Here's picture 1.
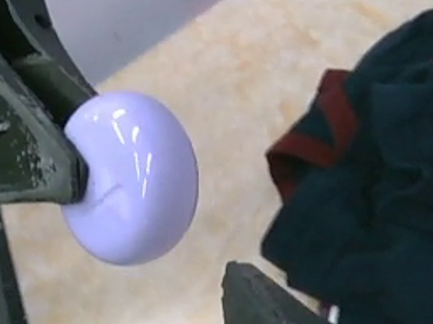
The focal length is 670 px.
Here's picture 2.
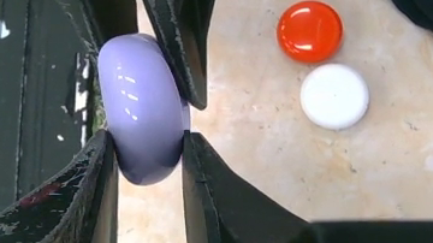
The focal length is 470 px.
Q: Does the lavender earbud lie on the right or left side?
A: Left.
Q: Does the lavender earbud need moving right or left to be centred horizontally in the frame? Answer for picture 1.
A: Right.
